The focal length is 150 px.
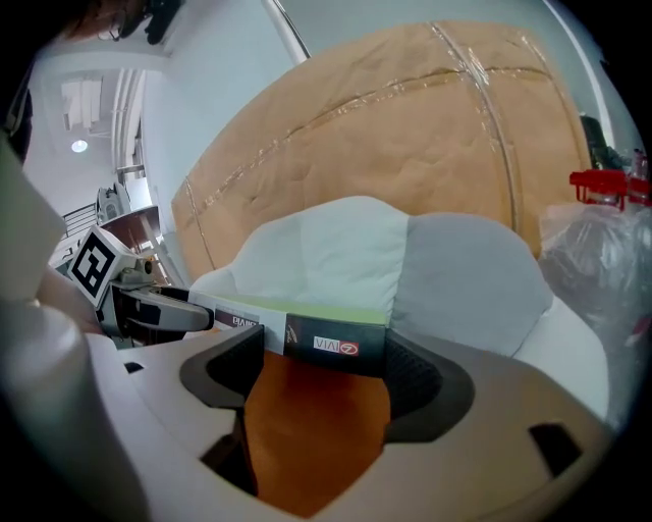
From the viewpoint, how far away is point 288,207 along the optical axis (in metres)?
0.45

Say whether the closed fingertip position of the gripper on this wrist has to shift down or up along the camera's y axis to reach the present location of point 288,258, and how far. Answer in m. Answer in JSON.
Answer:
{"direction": "up", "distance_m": 0.049}

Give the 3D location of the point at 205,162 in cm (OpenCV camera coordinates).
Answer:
(-54.0, -42.6, 53.0)

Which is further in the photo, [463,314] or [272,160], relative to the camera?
[272,160]

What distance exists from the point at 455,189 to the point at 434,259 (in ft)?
0.71

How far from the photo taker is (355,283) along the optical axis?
26.8 centimetres

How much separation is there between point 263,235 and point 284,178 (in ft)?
0.61

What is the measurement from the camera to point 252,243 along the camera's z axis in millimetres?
389

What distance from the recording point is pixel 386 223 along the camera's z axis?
0.852ft

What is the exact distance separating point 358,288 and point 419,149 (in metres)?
0.33

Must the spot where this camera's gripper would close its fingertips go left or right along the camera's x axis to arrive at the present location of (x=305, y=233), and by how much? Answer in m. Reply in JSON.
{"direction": "left", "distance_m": 0.035}

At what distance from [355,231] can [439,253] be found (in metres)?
0.15

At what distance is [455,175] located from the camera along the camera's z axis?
0.25 metres

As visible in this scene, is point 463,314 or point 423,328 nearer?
point 463,314

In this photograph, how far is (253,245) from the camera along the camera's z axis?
15.18 inches

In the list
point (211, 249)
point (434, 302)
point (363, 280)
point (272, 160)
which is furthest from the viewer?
point (211, 249)

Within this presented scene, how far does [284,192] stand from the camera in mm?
441

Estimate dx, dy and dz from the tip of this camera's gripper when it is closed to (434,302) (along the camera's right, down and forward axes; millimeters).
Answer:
(157, 9, 73)

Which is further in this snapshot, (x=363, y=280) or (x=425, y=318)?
(x=363, y=280)

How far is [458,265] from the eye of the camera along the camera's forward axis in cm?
16.2

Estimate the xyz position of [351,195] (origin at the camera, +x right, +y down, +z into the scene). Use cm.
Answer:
(6.9, -15.4, 36.8)

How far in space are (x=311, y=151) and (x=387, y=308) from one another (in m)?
0.41

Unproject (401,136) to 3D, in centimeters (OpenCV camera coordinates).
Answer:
(17.3, -26.9, 27.1)

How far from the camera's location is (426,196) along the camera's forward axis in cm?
29.8

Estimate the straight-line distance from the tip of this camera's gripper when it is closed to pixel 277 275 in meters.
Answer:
0.26

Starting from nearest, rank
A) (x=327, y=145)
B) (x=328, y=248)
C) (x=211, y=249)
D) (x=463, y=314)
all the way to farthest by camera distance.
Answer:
1. (x=463, y=314)
2. (x=328, y=248)
3. (x=327, y=145)
4. (x=211, y=249)

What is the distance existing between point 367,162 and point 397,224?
184 mm
